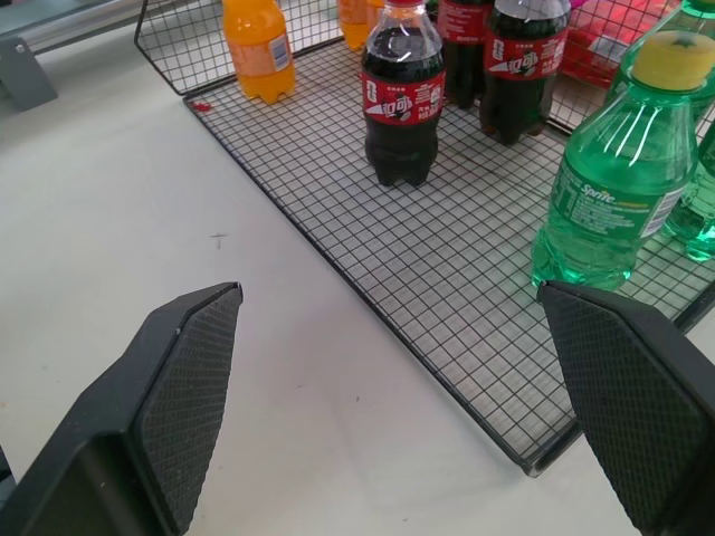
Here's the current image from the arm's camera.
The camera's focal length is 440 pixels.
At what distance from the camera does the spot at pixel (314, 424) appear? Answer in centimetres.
25.7 centimetres from the camera.

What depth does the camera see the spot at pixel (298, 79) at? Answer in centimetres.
I'd say 50.3 centimetres.

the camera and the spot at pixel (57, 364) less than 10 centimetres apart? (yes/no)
no

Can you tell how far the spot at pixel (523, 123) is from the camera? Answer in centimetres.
Looks like 38.2 centimetres.

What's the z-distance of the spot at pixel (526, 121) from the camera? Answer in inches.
Maybe 15.0 inches.

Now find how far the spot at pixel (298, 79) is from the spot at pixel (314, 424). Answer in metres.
Best guess: 0.394 metres.

